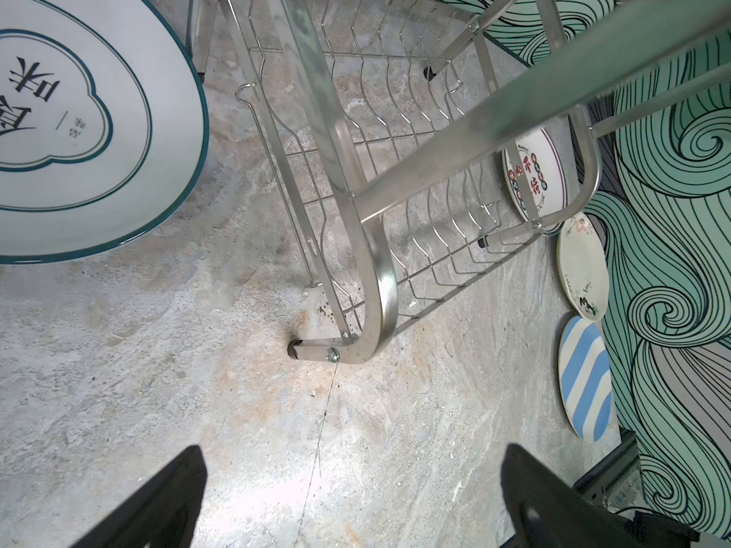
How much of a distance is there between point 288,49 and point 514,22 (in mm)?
641

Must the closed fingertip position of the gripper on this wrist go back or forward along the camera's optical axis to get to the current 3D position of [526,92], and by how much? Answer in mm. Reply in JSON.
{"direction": "back", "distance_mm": 19}

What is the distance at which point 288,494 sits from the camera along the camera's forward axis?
241 millimetres

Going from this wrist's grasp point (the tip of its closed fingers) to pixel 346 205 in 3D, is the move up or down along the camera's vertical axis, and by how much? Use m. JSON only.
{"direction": "up", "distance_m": 0.081}

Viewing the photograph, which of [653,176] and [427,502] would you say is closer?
[427,502]

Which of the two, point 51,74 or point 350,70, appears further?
point 350,70

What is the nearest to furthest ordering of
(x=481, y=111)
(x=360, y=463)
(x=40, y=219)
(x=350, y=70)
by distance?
(x=481, y=111), (x=40, y=219), (x=360, y=463), (x=350, y=70)

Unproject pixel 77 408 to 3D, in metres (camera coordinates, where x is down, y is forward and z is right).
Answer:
(0.076, 0.177, -0.174)

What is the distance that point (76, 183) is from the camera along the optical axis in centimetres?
19.3

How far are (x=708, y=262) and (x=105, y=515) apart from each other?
907 mm

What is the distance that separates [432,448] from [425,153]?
1.064 feet

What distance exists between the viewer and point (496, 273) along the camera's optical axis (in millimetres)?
458

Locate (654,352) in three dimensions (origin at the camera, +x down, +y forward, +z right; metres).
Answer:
(0.152, 0.651, 0.591)

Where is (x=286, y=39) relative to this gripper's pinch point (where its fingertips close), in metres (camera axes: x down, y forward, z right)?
(-0.144, 0.036, -0.029)

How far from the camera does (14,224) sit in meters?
0.173

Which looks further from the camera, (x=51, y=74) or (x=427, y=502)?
(x=427, y=502)

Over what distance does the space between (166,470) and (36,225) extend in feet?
0.635

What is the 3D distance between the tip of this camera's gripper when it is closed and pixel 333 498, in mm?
214

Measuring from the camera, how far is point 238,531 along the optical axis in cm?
21.6

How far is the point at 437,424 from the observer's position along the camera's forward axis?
345 millimetres

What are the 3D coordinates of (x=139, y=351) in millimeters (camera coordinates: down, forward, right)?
(49, 199, -152)

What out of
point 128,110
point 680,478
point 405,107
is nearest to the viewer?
point 128,110

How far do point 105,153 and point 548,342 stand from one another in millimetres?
600

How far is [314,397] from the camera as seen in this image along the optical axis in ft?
0.872

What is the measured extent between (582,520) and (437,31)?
0.550m

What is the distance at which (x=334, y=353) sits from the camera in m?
0.190

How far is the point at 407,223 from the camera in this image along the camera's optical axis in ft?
1.197
